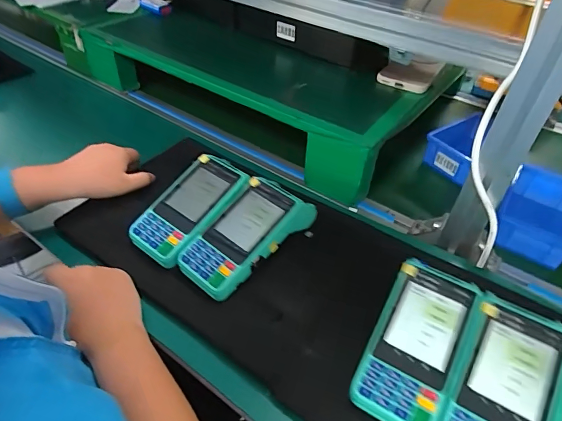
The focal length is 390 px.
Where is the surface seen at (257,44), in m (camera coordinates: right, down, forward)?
(-0.045, -0.313, 0.732)

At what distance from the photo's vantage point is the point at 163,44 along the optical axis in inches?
27.61

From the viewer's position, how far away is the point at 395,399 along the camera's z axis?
0.336 m

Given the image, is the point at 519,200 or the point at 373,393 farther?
the point at 519,200

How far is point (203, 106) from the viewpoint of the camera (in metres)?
0.754

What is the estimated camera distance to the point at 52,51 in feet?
2.841

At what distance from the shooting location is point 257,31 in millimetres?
739

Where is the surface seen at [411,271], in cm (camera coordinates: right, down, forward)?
(13.2, 6.1, 39.3)

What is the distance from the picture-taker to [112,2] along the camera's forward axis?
83.2cm

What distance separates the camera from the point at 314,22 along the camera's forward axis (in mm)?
576

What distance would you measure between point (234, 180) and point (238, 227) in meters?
0.066

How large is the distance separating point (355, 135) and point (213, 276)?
251 mm

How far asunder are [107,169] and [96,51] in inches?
13.78

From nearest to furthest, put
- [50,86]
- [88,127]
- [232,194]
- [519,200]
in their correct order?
[232,194]
[519,200]
[88,127]
[50,86]

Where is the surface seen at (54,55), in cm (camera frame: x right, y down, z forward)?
(-49.8, -34.0, 85.6)

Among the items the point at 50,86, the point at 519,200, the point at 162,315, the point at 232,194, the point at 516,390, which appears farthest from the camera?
the point at 50,86

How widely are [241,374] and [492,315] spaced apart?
0.243 meters

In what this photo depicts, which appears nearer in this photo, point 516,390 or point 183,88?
point 516,390

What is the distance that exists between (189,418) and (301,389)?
10.6 centimetres

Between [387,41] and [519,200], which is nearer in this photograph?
[387,41]

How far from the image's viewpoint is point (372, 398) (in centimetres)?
33.8

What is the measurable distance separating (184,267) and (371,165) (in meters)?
0.271

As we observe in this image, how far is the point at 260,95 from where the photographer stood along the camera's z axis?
564mm
